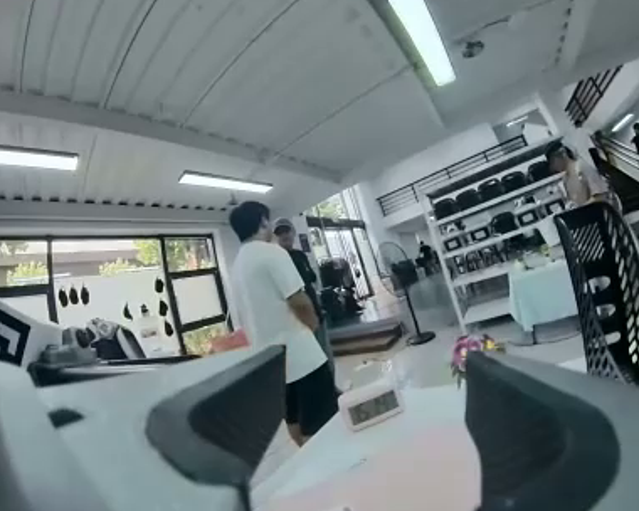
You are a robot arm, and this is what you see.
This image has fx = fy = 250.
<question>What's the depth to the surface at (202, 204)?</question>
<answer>4.02 m</answer>
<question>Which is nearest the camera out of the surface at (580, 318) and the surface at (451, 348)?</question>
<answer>the surface at (580, 318)</answer>
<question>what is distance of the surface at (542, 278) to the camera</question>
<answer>1.60 m</answer>
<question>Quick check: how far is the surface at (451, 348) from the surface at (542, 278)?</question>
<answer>1.29 m</answer>
